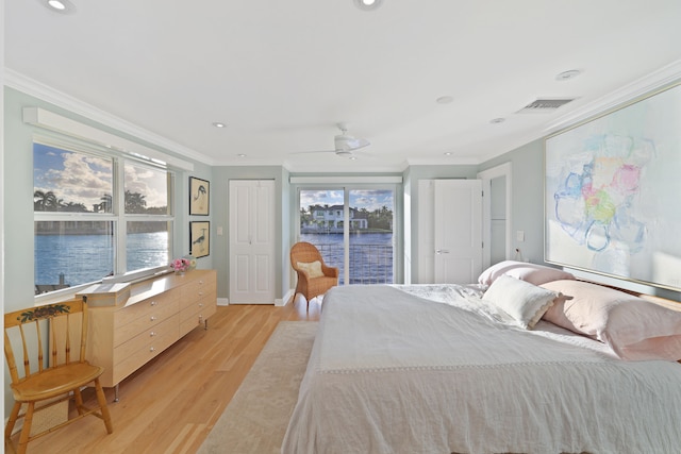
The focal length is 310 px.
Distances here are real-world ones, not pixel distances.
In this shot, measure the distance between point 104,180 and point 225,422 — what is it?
2.52m

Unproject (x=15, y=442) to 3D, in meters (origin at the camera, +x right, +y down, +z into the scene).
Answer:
(-2.10, 1.39, 1.98)

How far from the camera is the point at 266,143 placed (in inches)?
153

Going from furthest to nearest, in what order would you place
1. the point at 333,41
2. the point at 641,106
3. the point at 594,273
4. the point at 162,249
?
1. the point at 162,249
2. the point at 594,273
3. the point at 641,106
4. the point at 333,41

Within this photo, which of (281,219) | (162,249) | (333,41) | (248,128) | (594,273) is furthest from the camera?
(281,219)

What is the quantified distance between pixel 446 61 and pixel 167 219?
3676 millimetres

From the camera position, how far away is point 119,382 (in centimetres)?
244

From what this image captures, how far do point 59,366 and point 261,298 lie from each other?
2.85m

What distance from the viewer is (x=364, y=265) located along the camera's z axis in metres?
5.68

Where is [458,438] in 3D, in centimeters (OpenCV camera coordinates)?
(60, 107, 156)

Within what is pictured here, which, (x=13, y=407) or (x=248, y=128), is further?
(x=248, y=128)

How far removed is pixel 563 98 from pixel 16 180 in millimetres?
4157

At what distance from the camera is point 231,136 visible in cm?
360

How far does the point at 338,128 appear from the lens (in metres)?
3.25

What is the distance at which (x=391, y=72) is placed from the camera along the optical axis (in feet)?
7.02

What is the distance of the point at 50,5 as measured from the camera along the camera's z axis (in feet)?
4.99

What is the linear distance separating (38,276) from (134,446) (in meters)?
1.50

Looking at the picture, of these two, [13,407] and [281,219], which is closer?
[13,407]

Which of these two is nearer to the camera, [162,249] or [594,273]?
[594,273]

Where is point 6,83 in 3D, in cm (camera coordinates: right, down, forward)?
(-227, -98, 209)

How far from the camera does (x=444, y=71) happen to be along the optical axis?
2.12 m

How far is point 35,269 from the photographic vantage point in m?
2.34

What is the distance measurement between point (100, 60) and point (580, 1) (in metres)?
2.75
